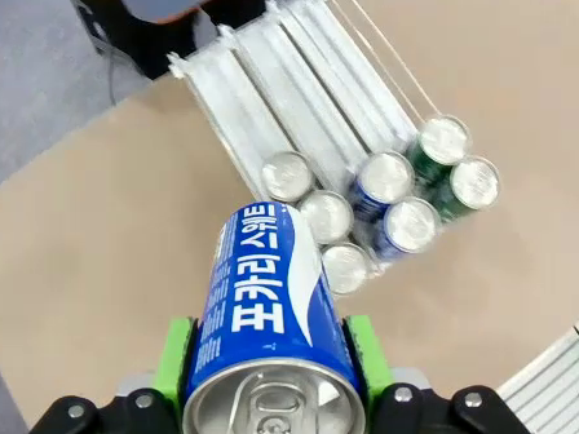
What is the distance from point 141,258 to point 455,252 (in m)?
0.397

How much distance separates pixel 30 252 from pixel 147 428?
58.2 centimetres

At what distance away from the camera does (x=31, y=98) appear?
154.9 centimetres

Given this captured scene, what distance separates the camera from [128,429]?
98 mm

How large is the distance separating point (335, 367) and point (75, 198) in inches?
22.23

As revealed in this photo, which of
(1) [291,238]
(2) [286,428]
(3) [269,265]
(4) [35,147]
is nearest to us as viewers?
(2) [286,428]

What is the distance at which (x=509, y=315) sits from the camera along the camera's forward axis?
1.789 feet

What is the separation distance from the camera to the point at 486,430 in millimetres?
91

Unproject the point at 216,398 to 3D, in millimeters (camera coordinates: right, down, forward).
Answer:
(-19, 48, 115)

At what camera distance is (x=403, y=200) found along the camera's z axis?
426 mm

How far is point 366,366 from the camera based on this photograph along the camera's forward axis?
0.124m

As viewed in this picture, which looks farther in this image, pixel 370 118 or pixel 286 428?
pixel 370 118

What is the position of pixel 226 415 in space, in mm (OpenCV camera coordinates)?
(-16, 53, 116)

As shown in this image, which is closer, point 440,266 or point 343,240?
point 343,240

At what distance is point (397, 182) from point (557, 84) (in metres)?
0.368

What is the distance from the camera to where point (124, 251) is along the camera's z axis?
1.882ft

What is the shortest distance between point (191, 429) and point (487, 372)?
1.722ft

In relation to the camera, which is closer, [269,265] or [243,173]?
[269,265]

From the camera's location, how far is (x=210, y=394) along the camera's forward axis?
11.5cm

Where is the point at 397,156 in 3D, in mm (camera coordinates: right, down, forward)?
(104, -57, 436)

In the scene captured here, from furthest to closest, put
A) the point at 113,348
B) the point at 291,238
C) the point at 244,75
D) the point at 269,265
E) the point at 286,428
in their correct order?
the point at 244,75 > the point at 113,348 > the point at 291,238 > the point at 269,265 > the point at 286,428

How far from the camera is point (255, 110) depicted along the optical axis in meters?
0.590

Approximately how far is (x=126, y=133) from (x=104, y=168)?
5.6 centimetres
